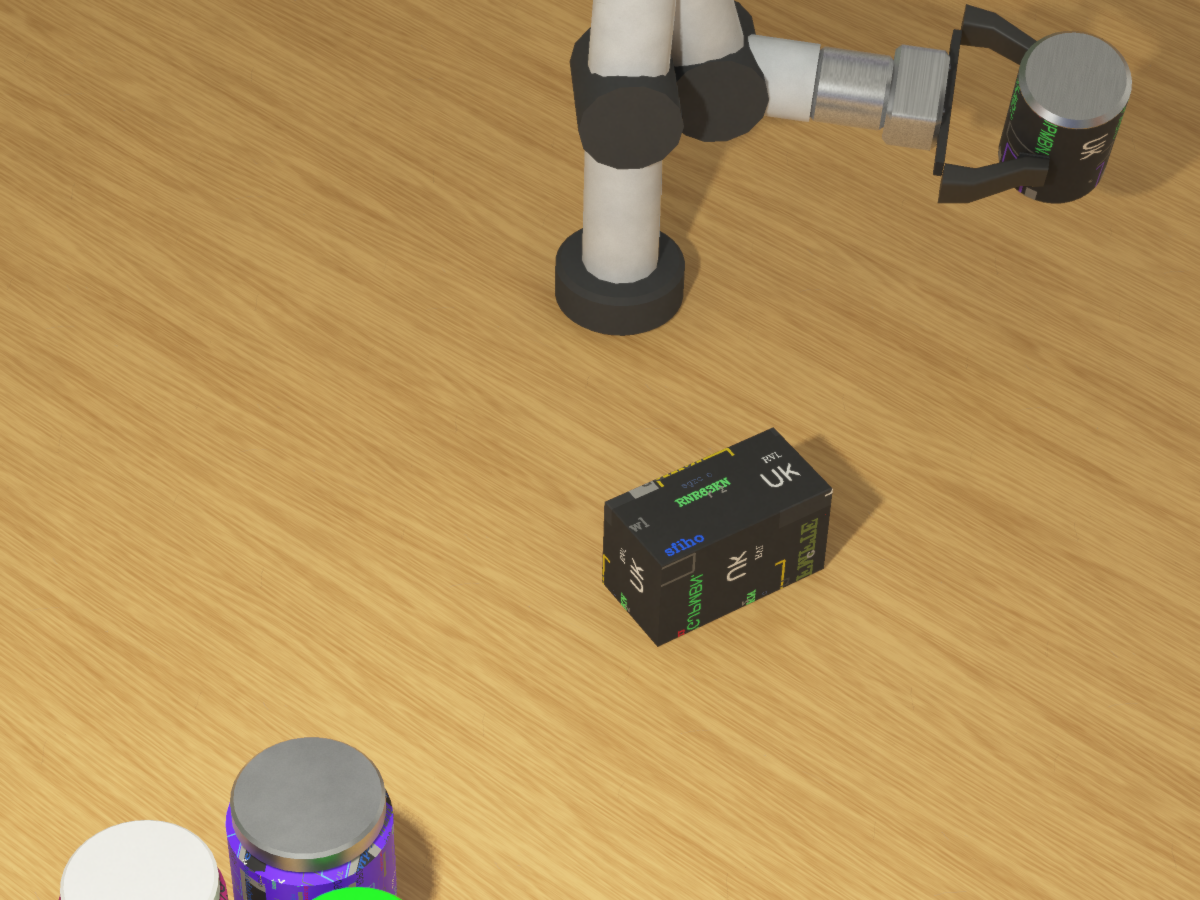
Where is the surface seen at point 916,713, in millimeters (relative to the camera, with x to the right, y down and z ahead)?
(191, 159, 1716)

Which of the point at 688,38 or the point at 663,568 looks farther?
the point at 688,38

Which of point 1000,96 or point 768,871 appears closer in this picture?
point 768,871

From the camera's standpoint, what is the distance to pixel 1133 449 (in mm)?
1883

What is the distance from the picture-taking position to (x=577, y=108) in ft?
6.029

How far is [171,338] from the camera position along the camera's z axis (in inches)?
76.37

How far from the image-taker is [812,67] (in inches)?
74.23

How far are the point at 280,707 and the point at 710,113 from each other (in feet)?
1.639

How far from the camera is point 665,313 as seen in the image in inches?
76.73

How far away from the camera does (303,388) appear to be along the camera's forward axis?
1.907 metres

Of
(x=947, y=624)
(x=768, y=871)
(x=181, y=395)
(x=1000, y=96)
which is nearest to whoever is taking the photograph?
(x=768, y=871)

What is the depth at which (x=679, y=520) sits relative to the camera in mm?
1724

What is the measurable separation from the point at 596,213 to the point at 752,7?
39.4 centimetres

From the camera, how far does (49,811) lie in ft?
5.409

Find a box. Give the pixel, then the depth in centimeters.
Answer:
[715,535], 171.6 centimeters

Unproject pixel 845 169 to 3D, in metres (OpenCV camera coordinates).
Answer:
(0.180, -0.206, 2.086)

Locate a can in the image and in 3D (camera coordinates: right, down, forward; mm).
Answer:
(1067, 112), at (303, -219, 1838)

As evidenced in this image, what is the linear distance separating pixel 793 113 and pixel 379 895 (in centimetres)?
67.5

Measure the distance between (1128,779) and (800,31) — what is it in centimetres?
75.5
